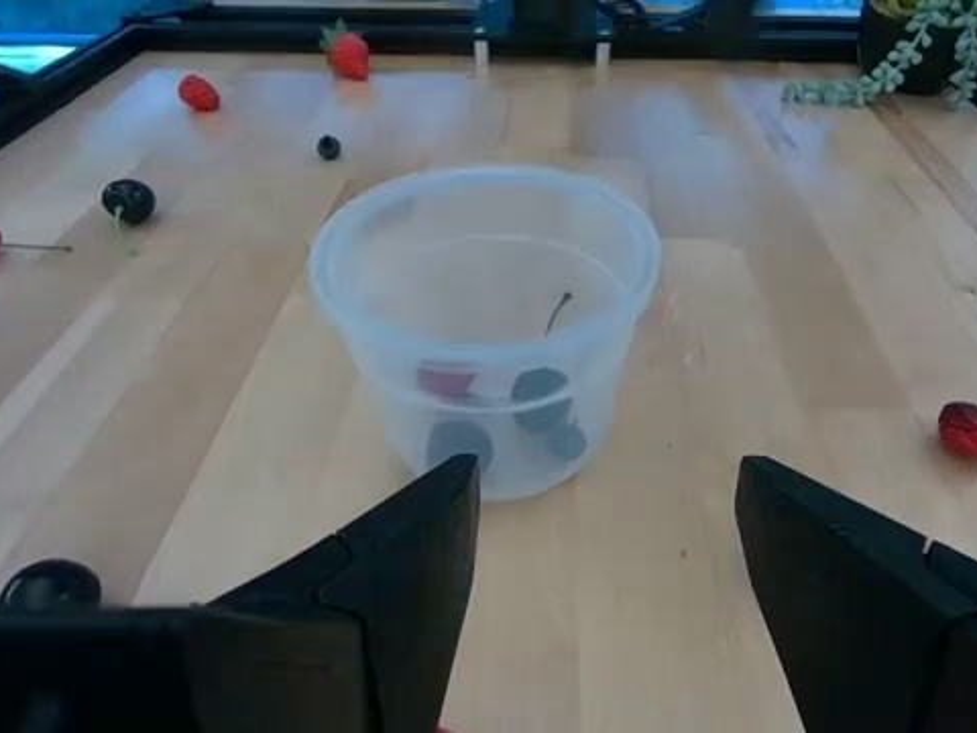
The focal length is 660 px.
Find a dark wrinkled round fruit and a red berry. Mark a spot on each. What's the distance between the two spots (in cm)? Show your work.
Dark wrinkled round fruit: at (458, 436), depth ≈ 19.7 cm
Red berry: at (196, 92), depth ≈ 47.5 cm
Gap in the image plane ≈ 32.1 cm
Depth gap = 47.5 − 19.7 = 27.8 cm
Total distance = √(gap in the image plane² + depth gap²) = √(32.1² + 27.8²) = 42.5 cm
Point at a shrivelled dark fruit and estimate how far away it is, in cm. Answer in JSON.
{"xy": [129, 200], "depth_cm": 35.9}
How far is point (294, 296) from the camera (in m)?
0.321
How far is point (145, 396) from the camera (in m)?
0.269
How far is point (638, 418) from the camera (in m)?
0.266
